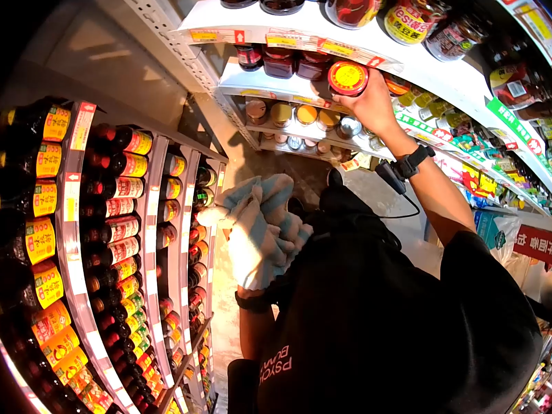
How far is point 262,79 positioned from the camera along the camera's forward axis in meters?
0.463

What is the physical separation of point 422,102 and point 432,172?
259 millimetres

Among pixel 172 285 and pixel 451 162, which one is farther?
pixel 172 285

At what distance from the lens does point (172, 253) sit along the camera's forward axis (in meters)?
0.913

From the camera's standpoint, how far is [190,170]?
2.868 ft

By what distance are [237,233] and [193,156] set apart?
0.676m

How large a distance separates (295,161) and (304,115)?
1.902 feet

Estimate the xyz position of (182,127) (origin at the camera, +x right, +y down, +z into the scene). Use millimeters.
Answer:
(-673, -568, 1331)

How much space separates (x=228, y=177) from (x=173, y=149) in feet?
1.822

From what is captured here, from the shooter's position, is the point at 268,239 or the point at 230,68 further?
the point at 230,68

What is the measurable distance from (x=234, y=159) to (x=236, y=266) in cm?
113.0

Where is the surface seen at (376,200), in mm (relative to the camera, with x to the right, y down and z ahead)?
(698, -53, 1372)

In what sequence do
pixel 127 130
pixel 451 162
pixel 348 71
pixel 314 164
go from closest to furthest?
pixel 348 71
pixel 127 130
pixel 451 162
pixel 314 164

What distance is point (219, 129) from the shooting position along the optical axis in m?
1.383

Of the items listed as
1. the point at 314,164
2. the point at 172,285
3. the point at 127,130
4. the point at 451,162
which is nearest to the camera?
the point at 127,130

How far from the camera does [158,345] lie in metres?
0.654

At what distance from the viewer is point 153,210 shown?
0.616m

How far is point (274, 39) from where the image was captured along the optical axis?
253 mm

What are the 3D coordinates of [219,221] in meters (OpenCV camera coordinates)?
(-0.093, 0.022, 0.342)

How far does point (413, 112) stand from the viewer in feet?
1.431

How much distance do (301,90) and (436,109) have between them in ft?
1.135

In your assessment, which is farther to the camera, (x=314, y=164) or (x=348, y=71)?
(x=314, y=164)

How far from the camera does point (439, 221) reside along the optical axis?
27.7cm
